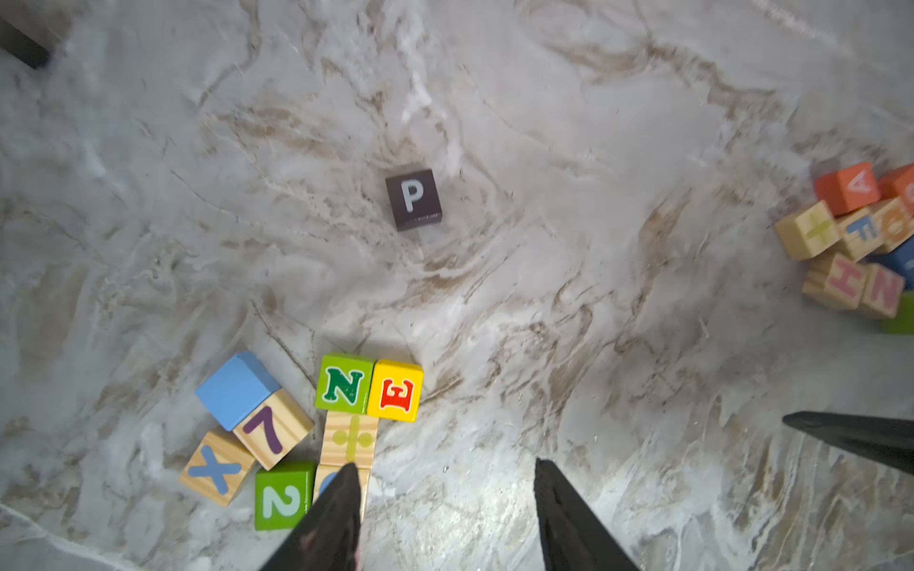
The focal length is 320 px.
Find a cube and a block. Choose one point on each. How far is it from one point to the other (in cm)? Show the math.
Cube: pixel (283, 496), depth ≈ 17.9 cm
Block: pixel (395, 395), depth ≈ 18.6 cm
Gap across the image ≈ 8.0 cm
Depth gap = 18.6 - 17.9 = 0.7 cm
Total distance = √(gap across the image² + depth gap²) = √(8.0² + 0.7²) = 8.0 cm
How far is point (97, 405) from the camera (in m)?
0.18
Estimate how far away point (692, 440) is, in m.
0.23
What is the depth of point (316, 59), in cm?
20.9
